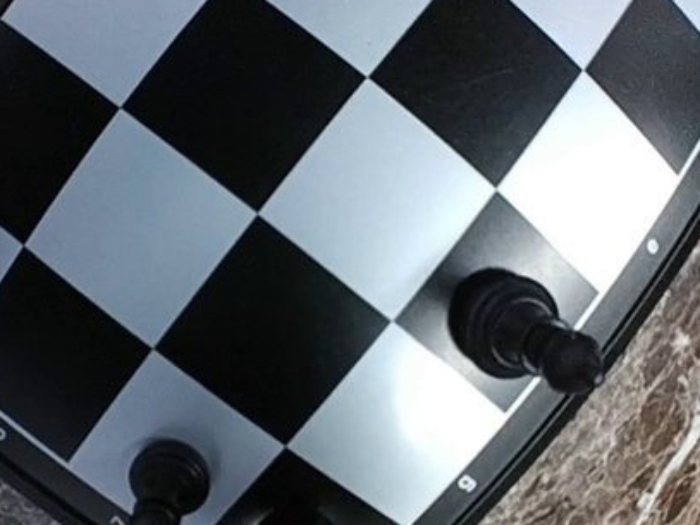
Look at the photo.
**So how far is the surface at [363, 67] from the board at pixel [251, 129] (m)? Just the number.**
0.023

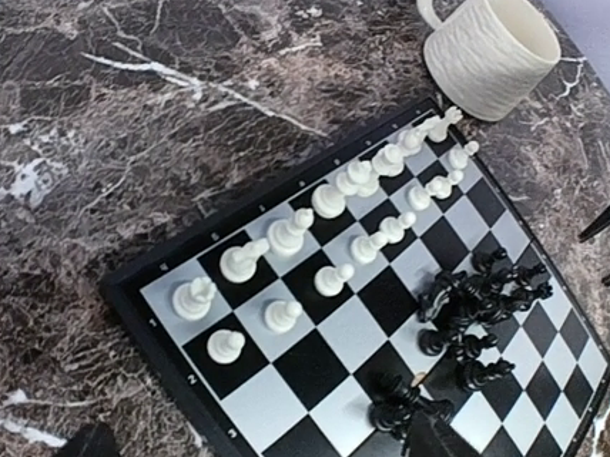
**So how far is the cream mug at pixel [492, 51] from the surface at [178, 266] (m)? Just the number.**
0.286

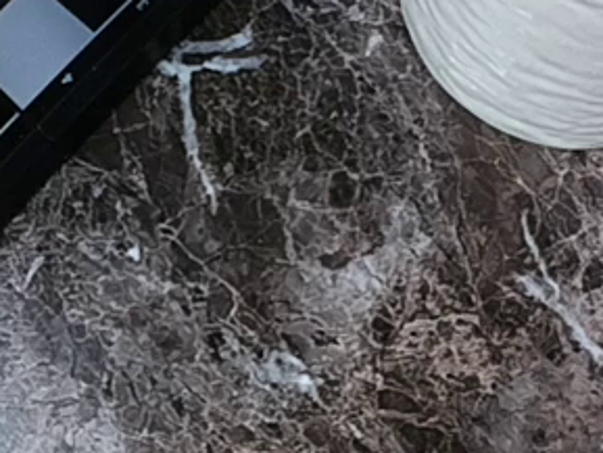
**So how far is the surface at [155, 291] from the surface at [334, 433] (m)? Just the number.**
0.064

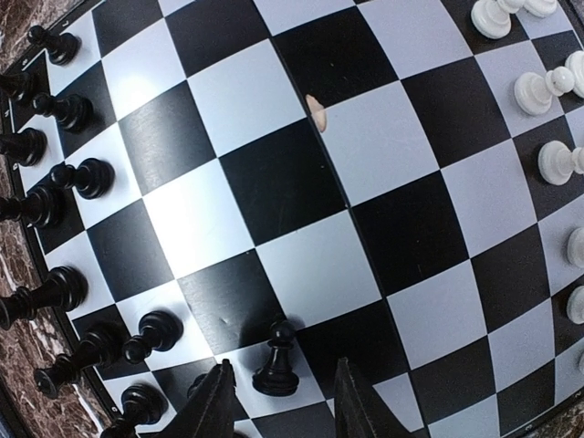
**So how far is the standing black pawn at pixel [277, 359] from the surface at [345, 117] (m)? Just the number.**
0.080

